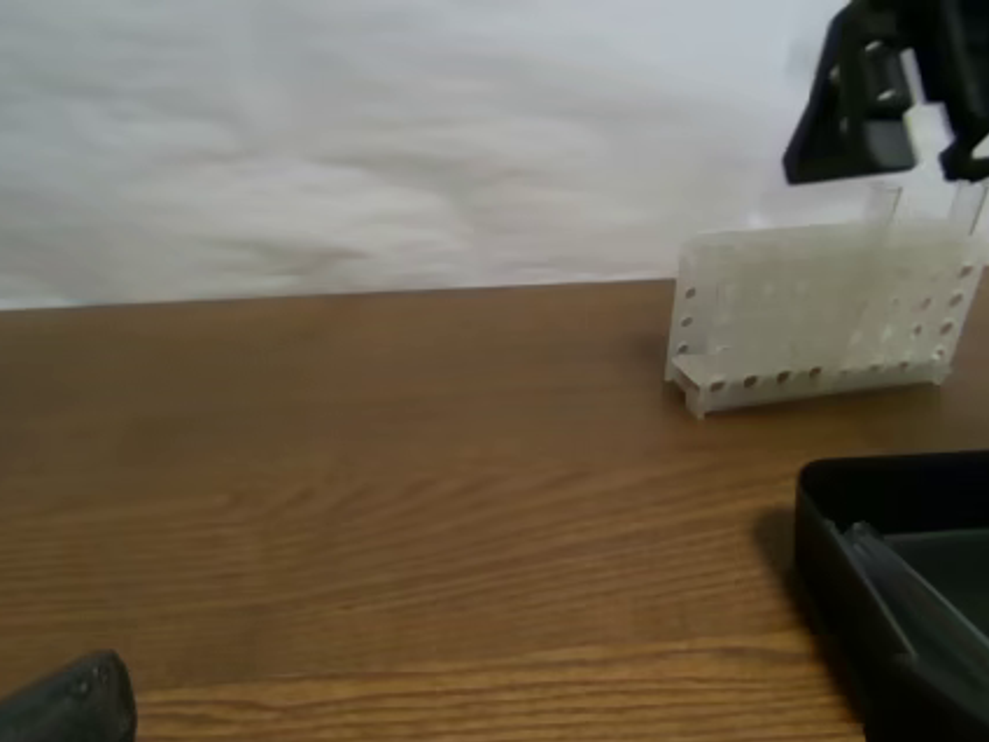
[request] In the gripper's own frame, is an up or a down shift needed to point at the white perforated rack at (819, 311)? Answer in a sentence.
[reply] Move the gripper down.
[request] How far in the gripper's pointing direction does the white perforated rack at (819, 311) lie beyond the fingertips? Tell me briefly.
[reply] 0.358 m from the fingertips.
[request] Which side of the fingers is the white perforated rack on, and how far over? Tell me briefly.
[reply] 0.179 m to the right.
